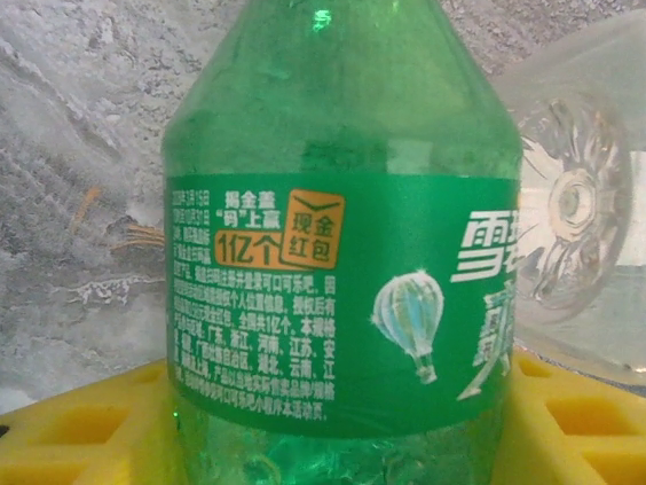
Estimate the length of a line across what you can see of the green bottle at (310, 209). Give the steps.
True span: about 4.9 cm
Edges: (166, 209), (515, 209)
Apparent span = 515 - 166 = 349 px
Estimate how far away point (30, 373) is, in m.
0.11
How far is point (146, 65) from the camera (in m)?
0.11
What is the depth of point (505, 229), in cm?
6.1
